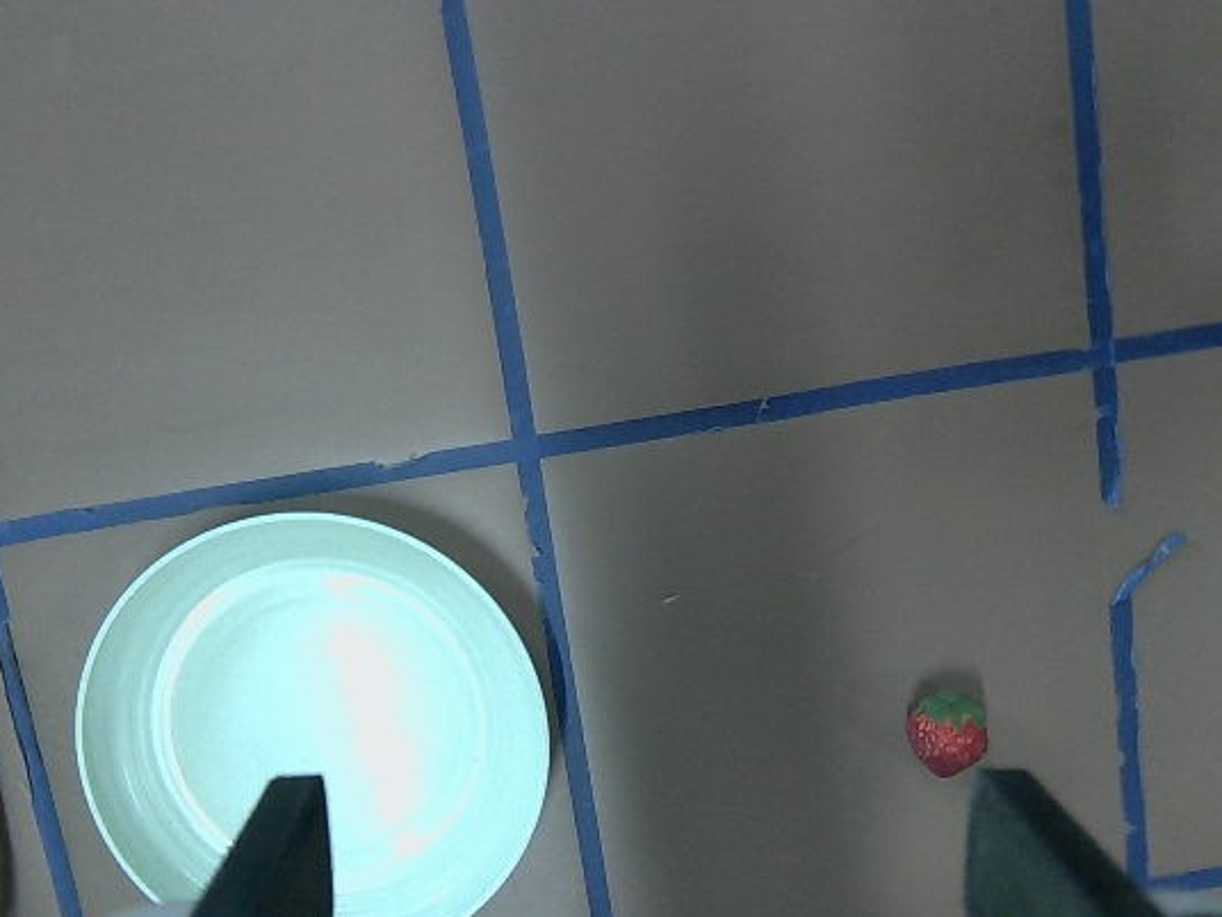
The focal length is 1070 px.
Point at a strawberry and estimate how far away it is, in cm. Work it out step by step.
Location: (944, 724)
Edge pixels: (930, 694), (967, 768)
Size in pixels = sqrt((967 - 930)^2 + (768 - 694)^2) = 83 px
Physical size ≈ 3.3 cm
Distance from the camera = focal length * physical size / size in pixels = 1070 * 3.3 / 83 = 42.5 cm
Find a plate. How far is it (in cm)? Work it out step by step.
Location: (290, 644)
Edge pixels: (95, 644), (537, 816)
Size in pixels = sqrt((537 - 95)^2 + (816 - 644)^2) = 474 px
Physical size ≈ 19.7 cm
Distance from the camera = focal length * physical size / size in pixels = 1070 * 19.7 / 474 = 44.5 cm
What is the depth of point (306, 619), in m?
0.454
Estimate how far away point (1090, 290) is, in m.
0.429
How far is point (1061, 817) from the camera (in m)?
0.129
